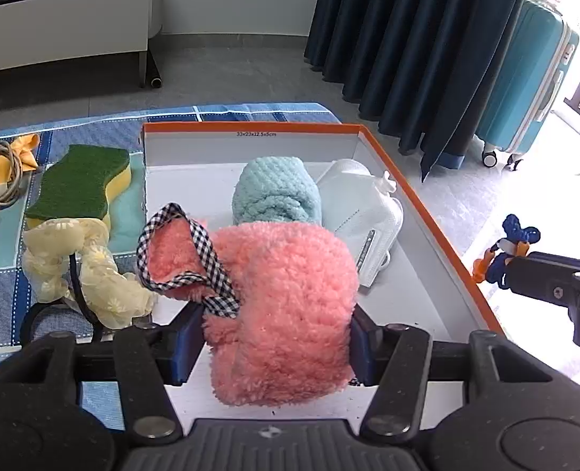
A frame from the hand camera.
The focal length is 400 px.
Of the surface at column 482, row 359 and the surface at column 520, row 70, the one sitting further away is the surface at column 520, row 70.
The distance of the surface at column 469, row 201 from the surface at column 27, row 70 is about 1681 millimeters.
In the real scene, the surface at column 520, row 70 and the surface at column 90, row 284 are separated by 1359 millimeters, point to point.
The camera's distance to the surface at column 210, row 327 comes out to 126 millimeters.
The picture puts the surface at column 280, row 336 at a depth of 115 millimeters.
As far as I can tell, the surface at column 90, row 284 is 221 millimeters from the camera.
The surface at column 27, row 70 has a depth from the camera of 1214 millimeters.
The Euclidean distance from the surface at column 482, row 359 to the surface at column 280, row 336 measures 59 millimeters.
